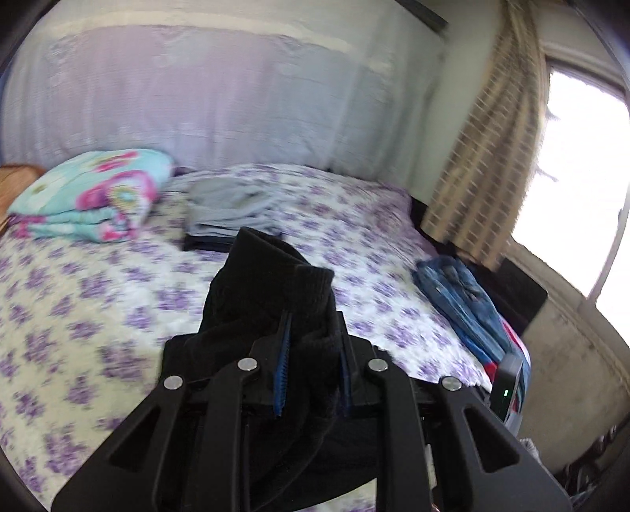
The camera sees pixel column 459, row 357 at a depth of 0.42 m.
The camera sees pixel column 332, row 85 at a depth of 0.74 m.
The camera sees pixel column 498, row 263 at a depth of 0.73 m.
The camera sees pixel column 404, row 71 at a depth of 0.81 m.
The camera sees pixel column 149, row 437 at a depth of 0.04 m.
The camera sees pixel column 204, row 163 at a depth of 0.77 m.
